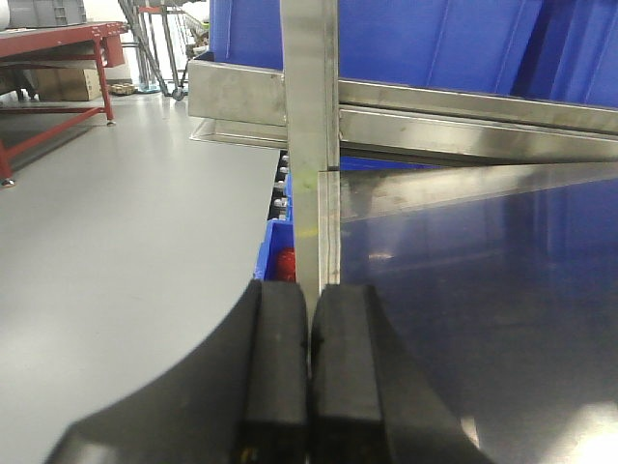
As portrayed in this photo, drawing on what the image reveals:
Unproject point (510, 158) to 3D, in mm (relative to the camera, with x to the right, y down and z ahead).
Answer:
(274, -67, 617)

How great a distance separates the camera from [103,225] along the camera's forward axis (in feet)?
7.040

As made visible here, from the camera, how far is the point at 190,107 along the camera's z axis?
0.626 metres

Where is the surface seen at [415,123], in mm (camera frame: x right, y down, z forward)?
(148, -109, 596)

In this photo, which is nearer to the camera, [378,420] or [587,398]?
[378,420]

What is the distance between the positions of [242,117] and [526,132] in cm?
36.2

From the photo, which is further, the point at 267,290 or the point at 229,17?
the point at 229,17

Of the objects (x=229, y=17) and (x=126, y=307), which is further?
(x=126, y=307)

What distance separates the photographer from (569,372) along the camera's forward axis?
0.295 m

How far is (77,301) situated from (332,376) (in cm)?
173.8

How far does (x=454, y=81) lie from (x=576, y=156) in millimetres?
192

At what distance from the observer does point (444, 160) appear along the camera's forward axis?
0.627m

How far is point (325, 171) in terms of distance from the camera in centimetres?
60.5

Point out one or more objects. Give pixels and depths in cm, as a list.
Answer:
- steel upright post [309, 116]: 58.2 cm
- grey floor [117, 243]: 199.3 cm

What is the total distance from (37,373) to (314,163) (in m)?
1.263

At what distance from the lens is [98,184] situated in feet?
8.893

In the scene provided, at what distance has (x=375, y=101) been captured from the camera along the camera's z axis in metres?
0.622

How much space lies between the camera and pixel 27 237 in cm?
208.5
